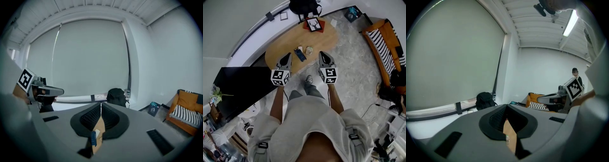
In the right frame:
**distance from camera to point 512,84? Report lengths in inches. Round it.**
Somewhere near 67 inches.

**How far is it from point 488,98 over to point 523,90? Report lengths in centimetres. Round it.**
Close to 149 centimetres.

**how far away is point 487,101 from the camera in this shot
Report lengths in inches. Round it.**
It's about 31 inches away.

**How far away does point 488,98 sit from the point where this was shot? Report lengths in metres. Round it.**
Maybe 0.85 metres.

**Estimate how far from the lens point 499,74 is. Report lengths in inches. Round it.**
Looks like 49 inches.

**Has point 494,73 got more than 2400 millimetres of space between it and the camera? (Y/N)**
N

